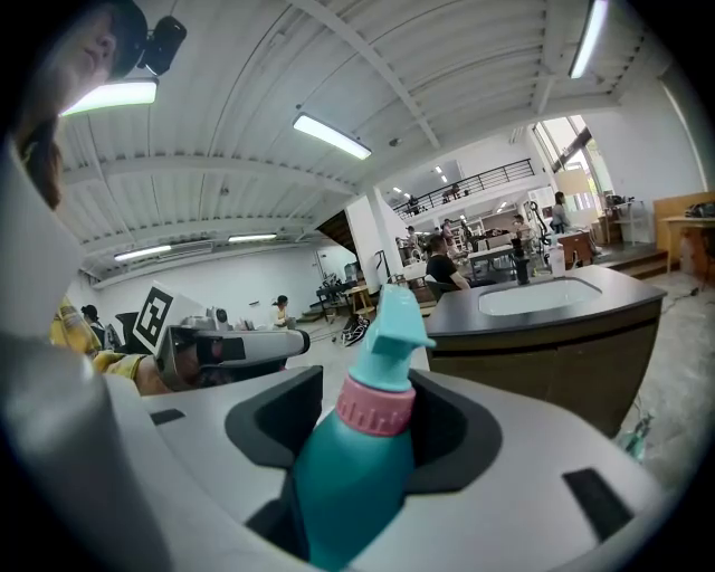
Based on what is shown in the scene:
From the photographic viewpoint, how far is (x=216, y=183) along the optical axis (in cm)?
182.2

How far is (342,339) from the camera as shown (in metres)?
2.796

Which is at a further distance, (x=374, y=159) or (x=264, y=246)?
(x=264, y=246)

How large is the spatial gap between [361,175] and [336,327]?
128.84 inches

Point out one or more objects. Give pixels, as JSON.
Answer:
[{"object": "pink collar", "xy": [378, 404]}]

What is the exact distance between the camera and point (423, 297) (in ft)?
9.961

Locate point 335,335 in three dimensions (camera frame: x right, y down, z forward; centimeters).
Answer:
(-47.5, 95.5, 313.0)

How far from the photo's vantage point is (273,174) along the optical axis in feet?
6.711

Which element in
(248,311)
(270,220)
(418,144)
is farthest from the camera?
(248,311)

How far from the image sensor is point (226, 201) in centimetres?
235.5

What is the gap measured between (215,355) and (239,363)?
2.4 centimetres

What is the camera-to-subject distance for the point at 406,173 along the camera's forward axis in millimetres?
2917

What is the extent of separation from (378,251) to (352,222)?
977mm

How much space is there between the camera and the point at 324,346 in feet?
8.954

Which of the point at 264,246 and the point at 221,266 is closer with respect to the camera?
the point at 221,266

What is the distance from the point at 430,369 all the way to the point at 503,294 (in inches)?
17.48

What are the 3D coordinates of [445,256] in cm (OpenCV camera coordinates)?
(93.1, -32.4, 173.2)

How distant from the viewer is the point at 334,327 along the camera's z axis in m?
3.653
